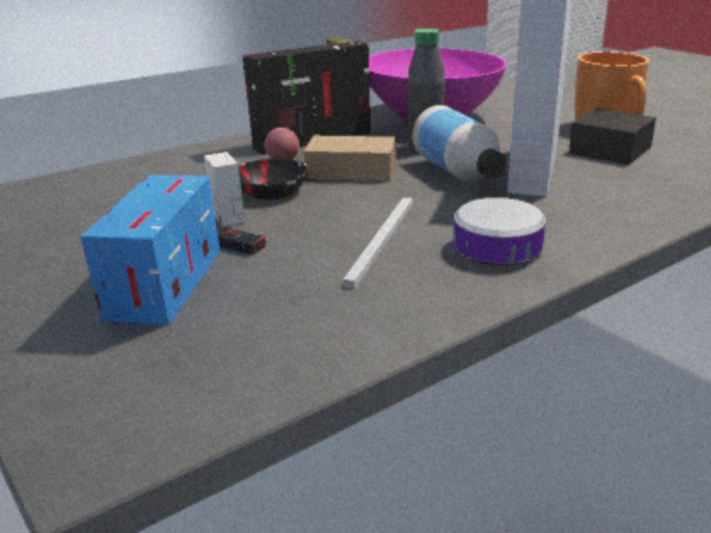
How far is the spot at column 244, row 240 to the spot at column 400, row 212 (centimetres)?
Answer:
17 cm
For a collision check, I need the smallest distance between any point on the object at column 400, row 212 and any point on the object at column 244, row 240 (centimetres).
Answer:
10 cm
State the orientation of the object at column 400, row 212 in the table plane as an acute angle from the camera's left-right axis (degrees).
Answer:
71°
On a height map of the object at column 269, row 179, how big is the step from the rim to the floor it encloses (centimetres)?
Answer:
2 cm
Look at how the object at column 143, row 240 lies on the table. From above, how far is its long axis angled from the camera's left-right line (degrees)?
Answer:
82°
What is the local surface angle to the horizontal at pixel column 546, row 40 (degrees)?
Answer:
90°
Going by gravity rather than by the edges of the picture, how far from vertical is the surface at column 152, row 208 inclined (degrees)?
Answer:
90°
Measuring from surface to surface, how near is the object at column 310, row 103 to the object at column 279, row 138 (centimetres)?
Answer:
2 cm
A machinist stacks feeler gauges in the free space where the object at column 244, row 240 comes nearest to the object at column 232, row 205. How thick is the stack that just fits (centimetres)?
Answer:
2 cm
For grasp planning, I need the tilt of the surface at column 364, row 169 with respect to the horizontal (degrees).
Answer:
90°
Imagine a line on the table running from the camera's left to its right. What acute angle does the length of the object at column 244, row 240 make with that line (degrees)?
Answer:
31°
